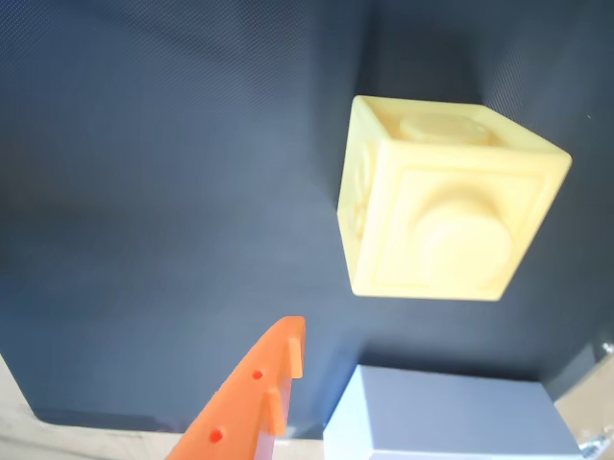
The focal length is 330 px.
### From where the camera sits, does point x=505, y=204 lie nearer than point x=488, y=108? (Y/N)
Y.

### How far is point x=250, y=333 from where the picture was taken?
Close to 28.6 cm.

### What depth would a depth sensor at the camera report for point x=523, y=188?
About 13.9 cm.

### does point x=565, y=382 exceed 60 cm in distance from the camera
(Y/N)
N.

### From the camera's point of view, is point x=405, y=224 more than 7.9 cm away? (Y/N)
Y.

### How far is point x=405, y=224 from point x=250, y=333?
Around 19.3 cm.

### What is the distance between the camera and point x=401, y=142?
Its depth is about 12.8 cm.

